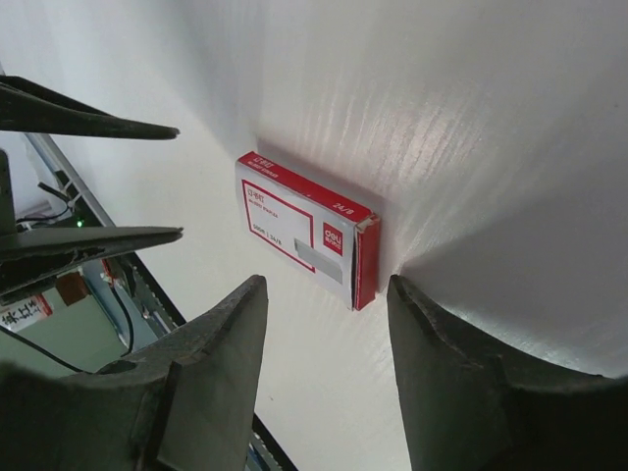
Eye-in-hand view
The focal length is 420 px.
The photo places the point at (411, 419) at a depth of 4 inches.
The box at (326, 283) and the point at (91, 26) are 9 inches apart.
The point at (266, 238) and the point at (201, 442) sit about 5 inches from each other.
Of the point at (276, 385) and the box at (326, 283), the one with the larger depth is the point at (276, 385).
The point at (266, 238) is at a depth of 7 inches.
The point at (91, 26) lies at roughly 10 inches from the camera.
